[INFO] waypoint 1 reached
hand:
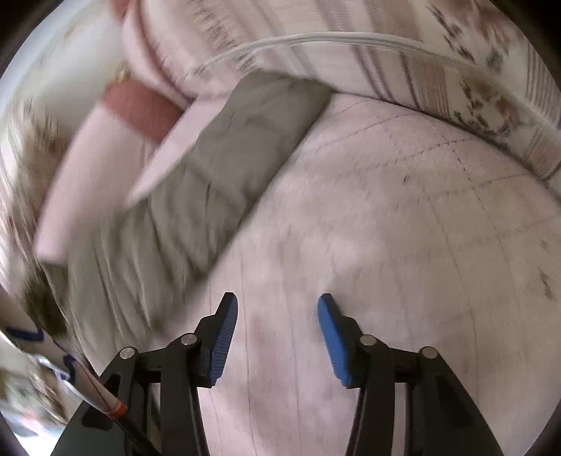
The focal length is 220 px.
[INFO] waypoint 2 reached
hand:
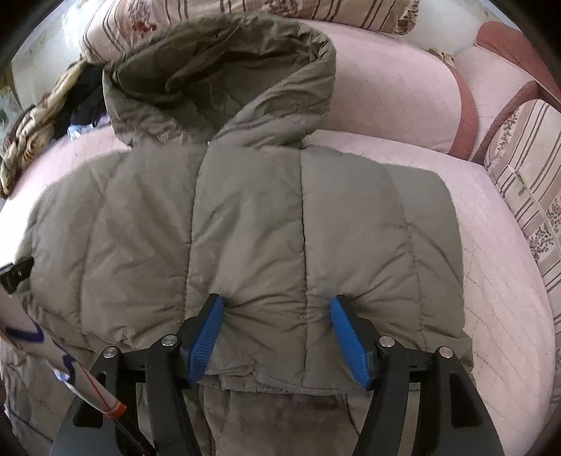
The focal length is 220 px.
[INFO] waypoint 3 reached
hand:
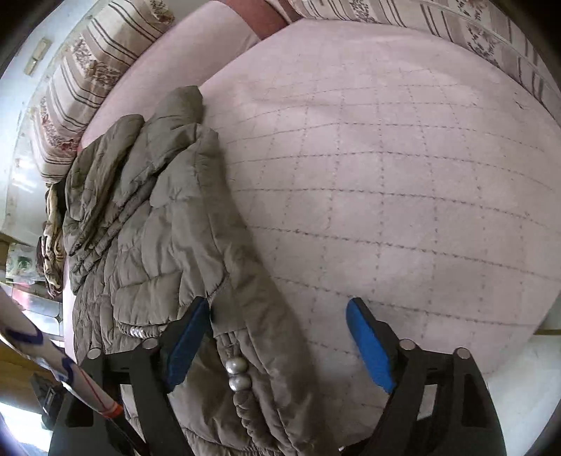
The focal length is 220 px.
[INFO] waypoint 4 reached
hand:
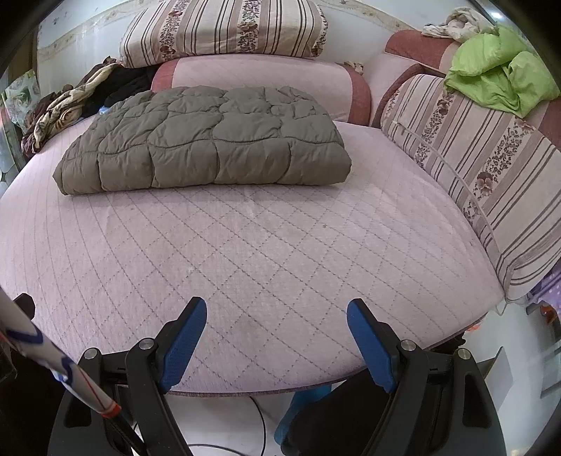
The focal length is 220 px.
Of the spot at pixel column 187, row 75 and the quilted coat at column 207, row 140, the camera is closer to the quilted coat at column 207, row 140.
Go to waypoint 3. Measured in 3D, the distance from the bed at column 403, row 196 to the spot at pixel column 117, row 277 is 0.31 metres.
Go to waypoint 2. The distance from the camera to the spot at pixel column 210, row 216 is 0.14 metres.
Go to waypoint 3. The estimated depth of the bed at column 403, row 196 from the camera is 0.12 metres.
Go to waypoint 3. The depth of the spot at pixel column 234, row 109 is 0.26 metres.
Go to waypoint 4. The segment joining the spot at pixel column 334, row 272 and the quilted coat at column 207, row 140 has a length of 0.24 metres.
